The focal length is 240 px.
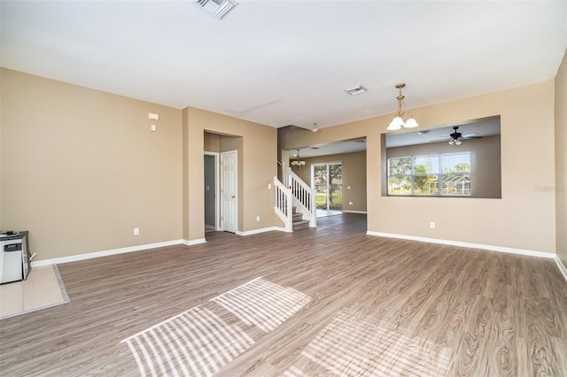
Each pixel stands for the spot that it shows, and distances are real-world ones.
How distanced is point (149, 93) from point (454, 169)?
31.7 feet

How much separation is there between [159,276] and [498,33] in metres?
5.09

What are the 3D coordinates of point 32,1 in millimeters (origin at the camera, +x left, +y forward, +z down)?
(2342, 2225, -1748)

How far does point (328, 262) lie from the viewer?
12.5ft

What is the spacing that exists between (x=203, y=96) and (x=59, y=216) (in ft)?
10.1

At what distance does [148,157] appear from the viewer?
15.6 ft

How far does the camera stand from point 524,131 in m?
4.07

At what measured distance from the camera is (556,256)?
3721 millimetres

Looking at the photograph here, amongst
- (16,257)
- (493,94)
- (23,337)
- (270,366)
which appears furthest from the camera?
(493,94)

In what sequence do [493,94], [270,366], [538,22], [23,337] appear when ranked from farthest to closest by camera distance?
1. [493,94]
2. [538,22]
3. [23,337]
4. [270,366]

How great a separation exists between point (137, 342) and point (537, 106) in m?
6.28

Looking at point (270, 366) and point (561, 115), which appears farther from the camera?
point (561, 115)

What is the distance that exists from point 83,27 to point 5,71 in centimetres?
200

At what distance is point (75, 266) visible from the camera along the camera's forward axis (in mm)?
3652

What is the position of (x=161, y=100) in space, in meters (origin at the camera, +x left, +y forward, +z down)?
(2.39, 4.69, -1.73)

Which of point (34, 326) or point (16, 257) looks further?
point (16, 257)

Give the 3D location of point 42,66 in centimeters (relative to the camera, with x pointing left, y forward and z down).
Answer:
(344, 340, -173)

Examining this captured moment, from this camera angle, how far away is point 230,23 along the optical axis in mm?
2510

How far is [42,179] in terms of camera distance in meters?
3.68

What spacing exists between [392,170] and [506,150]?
227 inches

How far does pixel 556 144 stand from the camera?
3.69 m

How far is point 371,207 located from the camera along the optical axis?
590 centimetres

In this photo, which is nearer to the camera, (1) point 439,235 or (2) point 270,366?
(2) point 270,366
